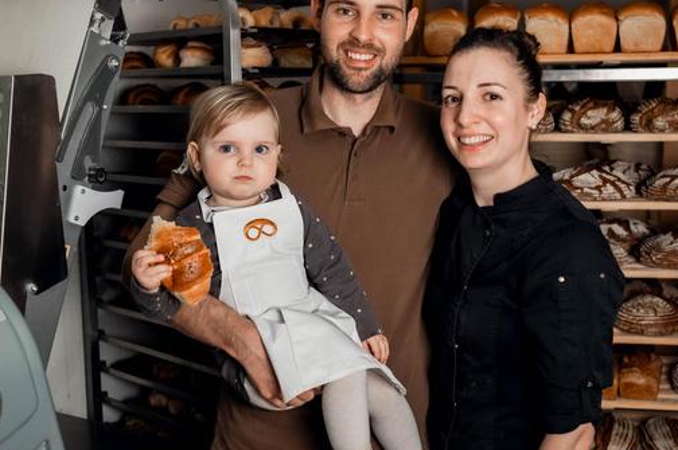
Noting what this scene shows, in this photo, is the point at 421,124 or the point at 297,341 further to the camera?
the point at 421,124

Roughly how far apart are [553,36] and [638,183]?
0.65 meters

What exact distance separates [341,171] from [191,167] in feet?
1.05

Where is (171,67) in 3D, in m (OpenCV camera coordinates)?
(-0.52, -0.49, 2.59)

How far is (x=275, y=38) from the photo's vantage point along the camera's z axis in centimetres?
285

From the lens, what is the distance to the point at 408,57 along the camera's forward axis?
10.8 ft

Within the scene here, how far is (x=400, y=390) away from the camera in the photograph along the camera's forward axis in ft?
5.53

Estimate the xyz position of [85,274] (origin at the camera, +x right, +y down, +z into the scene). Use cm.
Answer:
(-85, 17, 279)

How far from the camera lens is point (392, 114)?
1816 millimetres

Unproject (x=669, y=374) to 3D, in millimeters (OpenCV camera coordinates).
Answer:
(1275, 577, 3089)

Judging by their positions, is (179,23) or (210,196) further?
(179,23)

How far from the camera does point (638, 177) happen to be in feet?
10.1

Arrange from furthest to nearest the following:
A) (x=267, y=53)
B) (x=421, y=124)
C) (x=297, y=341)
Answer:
1. (x=267, y=53)
2. (x=421, y=124)
3. (x=297, y=341)

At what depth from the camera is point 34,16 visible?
5.62 feet

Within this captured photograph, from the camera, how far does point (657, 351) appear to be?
3413mm

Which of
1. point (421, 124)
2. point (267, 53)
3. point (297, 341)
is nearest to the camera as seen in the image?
point (297, 341)

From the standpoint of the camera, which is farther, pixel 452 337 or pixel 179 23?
pixel 179 23

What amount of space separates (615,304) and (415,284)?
1.46 ft

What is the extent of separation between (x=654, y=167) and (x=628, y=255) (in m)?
0.72

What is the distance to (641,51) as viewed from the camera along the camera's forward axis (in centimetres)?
306

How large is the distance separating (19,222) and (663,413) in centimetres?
260

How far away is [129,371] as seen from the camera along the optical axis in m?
2.91

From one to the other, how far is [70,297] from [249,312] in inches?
55.4
